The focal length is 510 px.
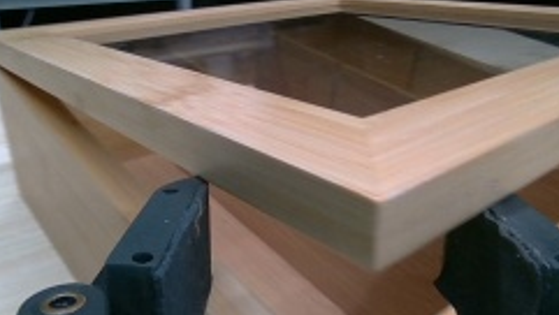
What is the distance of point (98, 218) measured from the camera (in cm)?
16.2

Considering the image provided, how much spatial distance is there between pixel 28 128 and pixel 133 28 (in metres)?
0.085

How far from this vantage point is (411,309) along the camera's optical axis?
0.185 m

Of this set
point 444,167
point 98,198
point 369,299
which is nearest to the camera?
point 444,167

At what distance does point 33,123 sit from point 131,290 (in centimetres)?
15.6

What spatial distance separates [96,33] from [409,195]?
0.734ft

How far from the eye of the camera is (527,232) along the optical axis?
7.4cm

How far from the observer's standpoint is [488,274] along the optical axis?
3.14 inches

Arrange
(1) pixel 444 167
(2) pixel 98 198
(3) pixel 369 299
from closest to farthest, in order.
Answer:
1. (1) pixel 444 167
2. (2) pixel 98 198
3. (3) pixel 369 299

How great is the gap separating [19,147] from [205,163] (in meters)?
0.176

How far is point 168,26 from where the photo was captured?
0.276 m

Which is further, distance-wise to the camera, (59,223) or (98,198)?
(59,223)

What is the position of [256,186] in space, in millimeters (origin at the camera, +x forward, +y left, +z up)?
(82, 4, -5)

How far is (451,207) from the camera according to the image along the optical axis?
2.94 inches

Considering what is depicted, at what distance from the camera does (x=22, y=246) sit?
9.25 inches

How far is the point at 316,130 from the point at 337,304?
146 millimetres

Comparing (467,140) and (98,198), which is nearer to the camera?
(467,140)

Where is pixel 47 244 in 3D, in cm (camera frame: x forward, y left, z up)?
(23.8, 11.0, -4.2)

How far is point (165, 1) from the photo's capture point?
2323 millimetres

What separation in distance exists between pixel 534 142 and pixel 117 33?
221mm

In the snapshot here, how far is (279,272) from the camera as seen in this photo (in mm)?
231

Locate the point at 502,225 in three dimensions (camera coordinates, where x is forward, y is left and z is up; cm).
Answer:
(7.7, -3.4, -1.1)

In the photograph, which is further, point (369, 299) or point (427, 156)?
point (369, 299)
